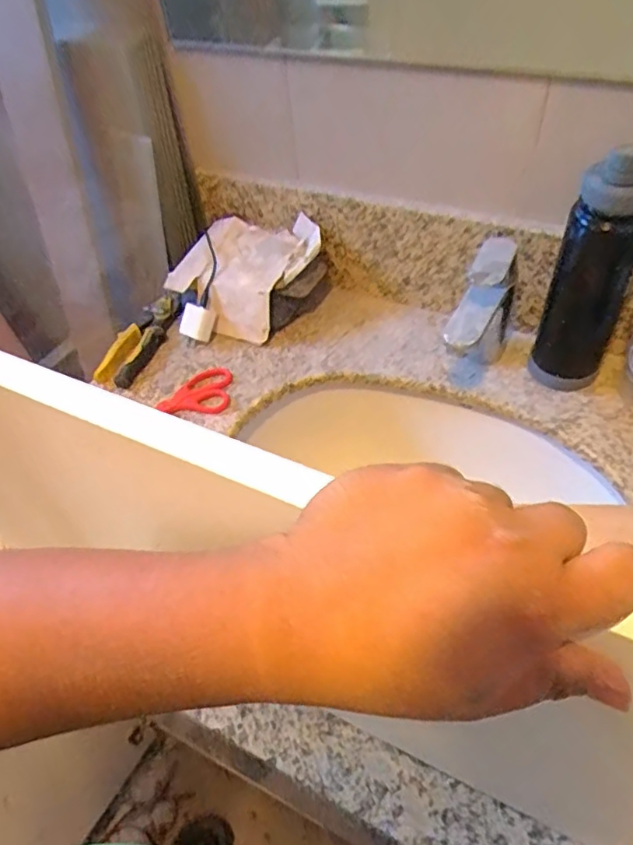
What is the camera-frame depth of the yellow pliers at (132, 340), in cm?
81.5
